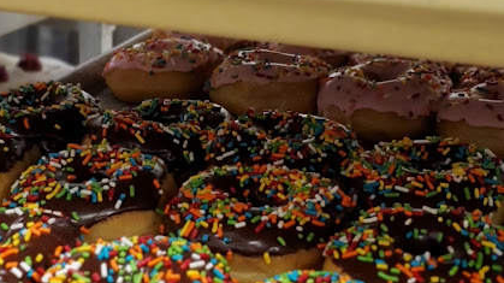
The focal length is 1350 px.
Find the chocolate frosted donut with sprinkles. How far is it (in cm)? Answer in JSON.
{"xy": [259, 216], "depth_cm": 74.9}
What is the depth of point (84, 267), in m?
0.695
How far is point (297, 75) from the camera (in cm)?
99.7
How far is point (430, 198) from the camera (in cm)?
77.6
